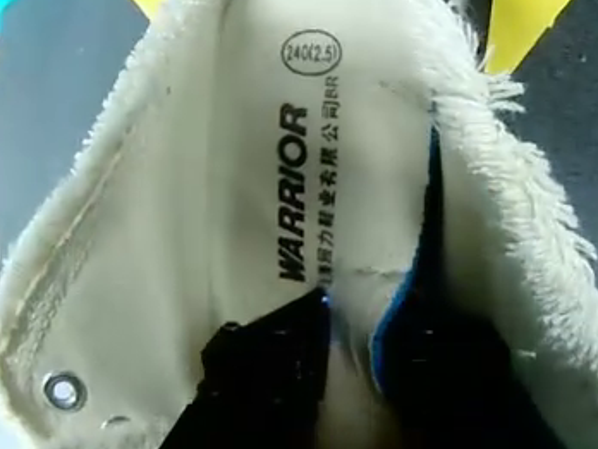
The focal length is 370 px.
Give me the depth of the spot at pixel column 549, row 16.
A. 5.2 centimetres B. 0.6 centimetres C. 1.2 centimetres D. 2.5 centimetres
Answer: A
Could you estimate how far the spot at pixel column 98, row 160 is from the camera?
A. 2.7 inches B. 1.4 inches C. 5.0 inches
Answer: A
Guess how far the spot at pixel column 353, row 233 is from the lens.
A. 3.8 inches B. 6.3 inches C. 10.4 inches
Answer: A
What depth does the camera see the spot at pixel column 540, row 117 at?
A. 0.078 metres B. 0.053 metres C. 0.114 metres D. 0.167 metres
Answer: A
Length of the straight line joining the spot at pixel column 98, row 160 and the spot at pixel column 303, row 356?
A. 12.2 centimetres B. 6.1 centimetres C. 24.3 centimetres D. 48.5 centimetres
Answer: B
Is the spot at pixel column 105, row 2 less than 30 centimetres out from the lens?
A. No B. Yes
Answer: B
